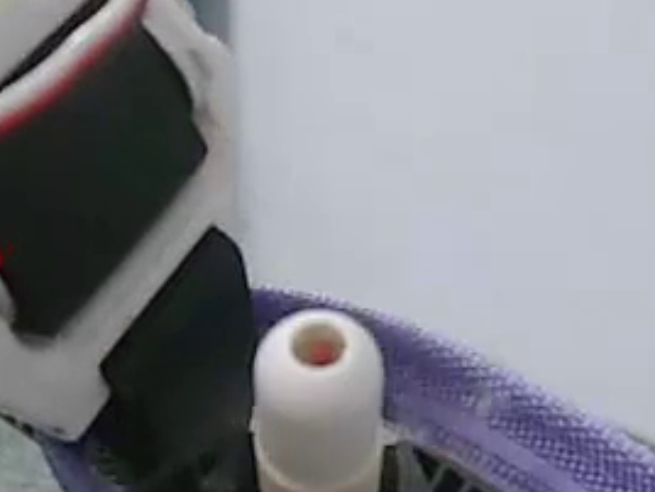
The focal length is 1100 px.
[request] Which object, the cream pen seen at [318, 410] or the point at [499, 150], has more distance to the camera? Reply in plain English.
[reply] Of the cream pen seen at [318, 410] and the point at [499, 150], the one with the larger depth is the point at [499, 150].
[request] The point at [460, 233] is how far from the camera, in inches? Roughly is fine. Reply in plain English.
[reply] The point at [460, 233] is at a depth of 22 inches.
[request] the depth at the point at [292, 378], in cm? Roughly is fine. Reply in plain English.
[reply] The point at [292, 378] appears at a camera distance of 10 centimetres.
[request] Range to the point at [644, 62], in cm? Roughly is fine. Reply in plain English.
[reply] The point at [644, 62] is at a depth of 47 centimetres.
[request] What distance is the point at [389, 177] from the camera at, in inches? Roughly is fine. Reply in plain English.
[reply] The depth of the point at [389, 177] is 23 inches.
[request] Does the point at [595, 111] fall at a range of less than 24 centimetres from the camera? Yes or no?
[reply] no
